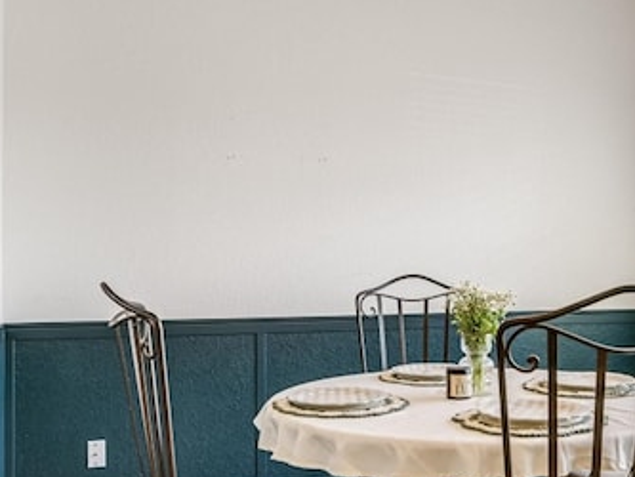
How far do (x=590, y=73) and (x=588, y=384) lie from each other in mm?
2392

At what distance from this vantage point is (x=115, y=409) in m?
3.48

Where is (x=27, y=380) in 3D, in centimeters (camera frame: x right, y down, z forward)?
(-121, 61, 344)

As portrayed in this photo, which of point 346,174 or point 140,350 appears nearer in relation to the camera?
point 140,350

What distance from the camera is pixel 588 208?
13.0ft

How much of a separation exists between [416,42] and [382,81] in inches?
10.5

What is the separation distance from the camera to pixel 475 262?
383cm

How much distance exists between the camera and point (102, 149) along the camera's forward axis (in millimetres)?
3560

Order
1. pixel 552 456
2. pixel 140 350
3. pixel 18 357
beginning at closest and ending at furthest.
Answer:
pixel 552 456 < pixel 140 350 < pixel 18 357

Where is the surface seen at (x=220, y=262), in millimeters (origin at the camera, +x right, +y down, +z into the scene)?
(-434, 111, 3614)

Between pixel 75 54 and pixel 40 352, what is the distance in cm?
130

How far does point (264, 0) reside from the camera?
3696mm

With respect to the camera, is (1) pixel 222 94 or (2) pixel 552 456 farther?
(1) pixel 222 94

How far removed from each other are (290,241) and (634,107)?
2015 mm

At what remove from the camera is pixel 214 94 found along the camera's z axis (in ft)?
12.0

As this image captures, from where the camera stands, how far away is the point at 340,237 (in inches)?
146

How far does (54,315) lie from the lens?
137 inches

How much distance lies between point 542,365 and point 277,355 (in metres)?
1.22

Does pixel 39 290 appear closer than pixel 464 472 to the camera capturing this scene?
No

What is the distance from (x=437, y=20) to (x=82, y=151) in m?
1.79

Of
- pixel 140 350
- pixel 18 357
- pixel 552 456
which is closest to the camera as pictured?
pixel 552 456

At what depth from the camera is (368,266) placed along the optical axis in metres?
3.72

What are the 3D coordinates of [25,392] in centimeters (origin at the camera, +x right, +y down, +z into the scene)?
(-122, 65, 344)
